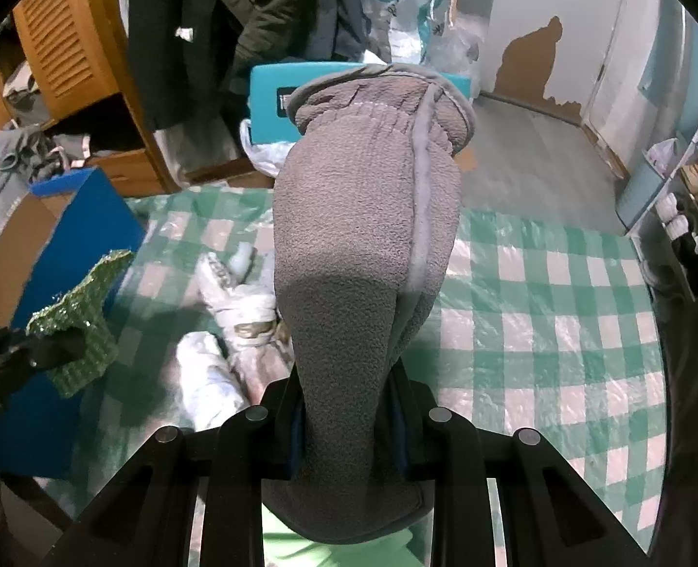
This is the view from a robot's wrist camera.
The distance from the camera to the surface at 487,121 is 1067 mm.
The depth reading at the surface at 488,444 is 68 mm.
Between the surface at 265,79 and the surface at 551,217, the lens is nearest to the surface at 265,79.
